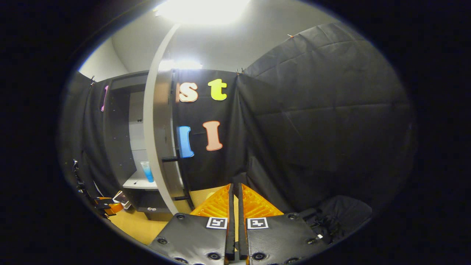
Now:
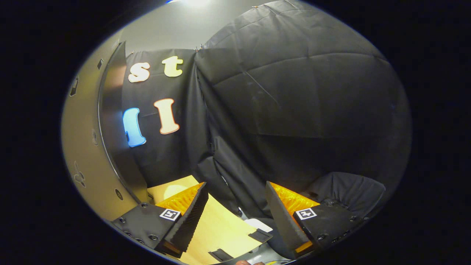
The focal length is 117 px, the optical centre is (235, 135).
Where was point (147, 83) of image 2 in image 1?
[195, 104]
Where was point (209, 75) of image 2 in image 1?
[251, 105]
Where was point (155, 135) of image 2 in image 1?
[201, 150]
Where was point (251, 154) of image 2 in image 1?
[279, 175]
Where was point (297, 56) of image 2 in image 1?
[324, 106]
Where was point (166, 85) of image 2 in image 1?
[212, 107]
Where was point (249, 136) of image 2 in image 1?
[280, 162]
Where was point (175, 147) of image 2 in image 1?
[216, 161]
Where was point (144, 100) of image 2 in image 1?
[194, 119]
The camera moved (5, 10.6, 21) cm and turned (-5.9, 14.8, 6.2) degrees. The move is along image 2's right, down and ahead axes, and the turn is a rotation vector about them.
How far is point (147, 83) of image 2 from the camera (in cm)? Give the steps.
Match in image 1: (195, 104)
Lens distortion: too large to triangulate
Depth by eye ≈ 67.3 cm
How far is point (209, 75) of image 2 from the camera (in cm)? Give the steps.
Match in image 1: (251, 105)
Lens distortion: too large to triangulate
Depth by eye ≈ 78.6 cm
